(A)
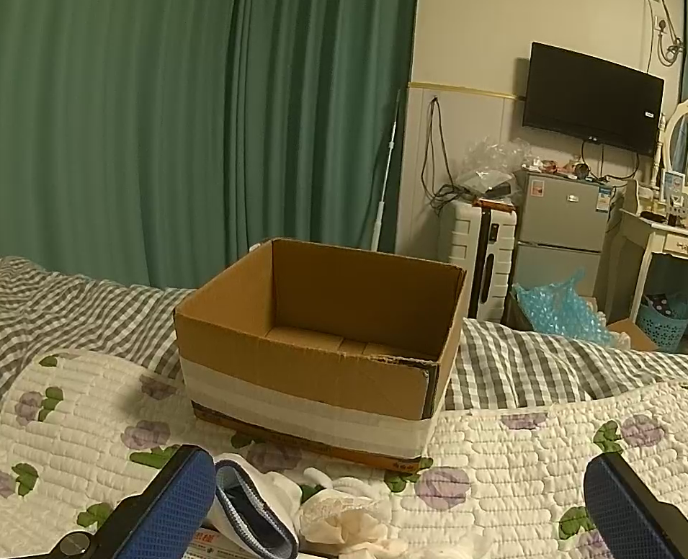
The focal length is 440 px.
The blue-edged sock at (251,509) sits 21 cm from the camera.
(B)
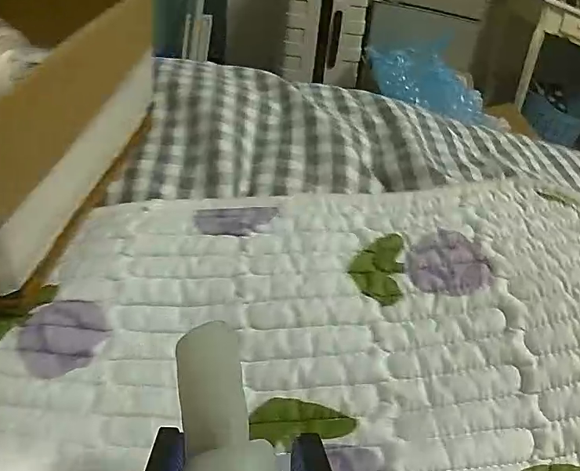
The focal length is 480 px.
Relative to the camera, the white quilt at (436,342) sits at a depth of 20 cm.
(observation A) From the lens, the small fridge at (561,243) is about 167 cm away.
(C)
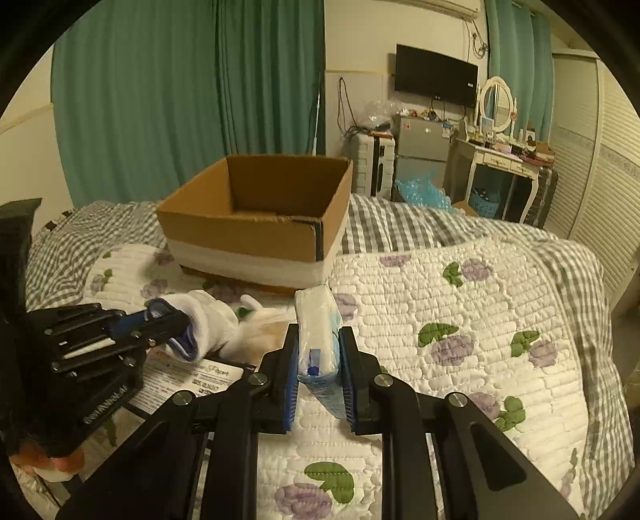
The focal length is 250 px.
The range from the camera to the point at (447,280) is 29 cm.
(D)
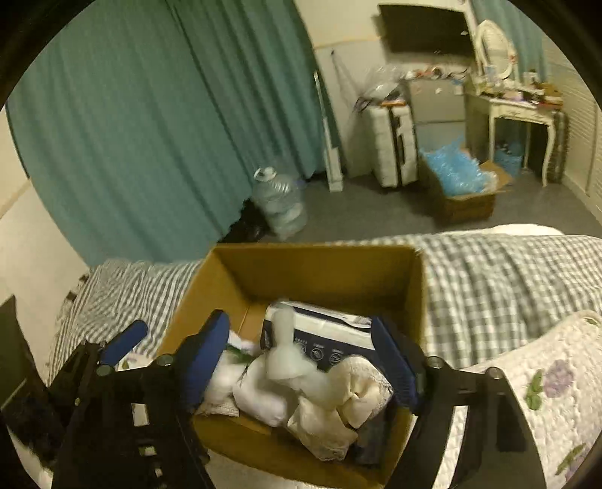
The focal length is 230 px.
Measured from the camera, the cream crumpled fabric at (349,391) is 13 cm away.
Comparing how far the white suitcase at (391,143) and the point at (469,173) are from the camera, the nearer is the point at (469,173).
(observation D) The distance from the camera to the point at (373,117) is 116 cm.
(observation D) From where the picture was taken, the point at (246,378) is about 19 cm away.
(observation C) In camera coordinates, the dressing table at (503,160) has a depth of 134 cm.
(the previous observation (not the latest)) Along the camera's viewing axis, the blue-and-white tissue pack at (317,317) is 11 cm out.
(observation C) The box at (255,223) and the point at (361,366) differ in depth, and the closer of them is the point at (361,366).
